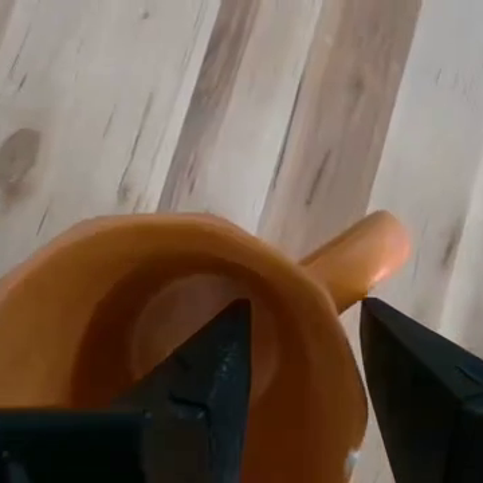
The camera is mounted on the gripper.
Would a gripper moving from the handle at (365, 252) to the orange mug at (91, 310) need to go rightward in the frame?
Answer:
no
Suppose a light puff of air blows the handle at (365, 252) slightly toward the camera's left. Do the handle at (365, 252) and the orange mug at (91, 310) end up further apart or closer together?
Answer:
closer together
